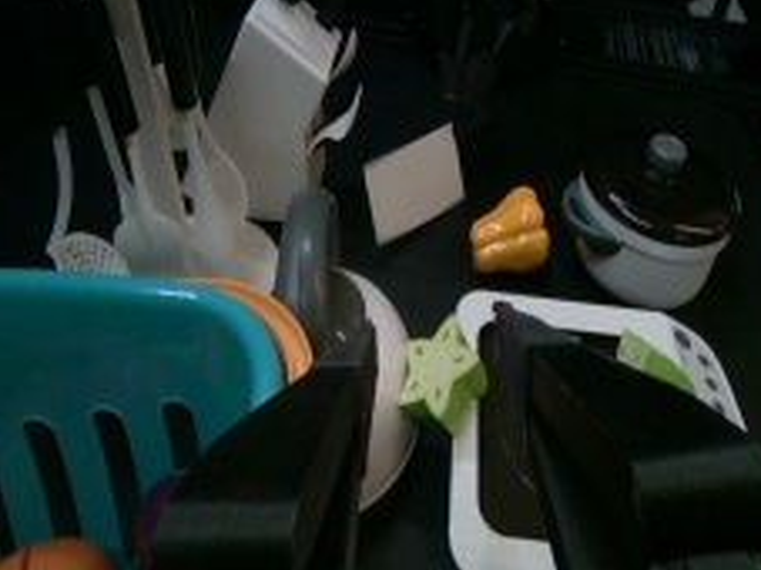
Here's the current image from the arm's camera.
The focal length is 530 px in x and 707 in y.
Q1. Would the pot lid at (662, 189) make it through a 20 cm-wide passage? (yes/no)
A1. yes

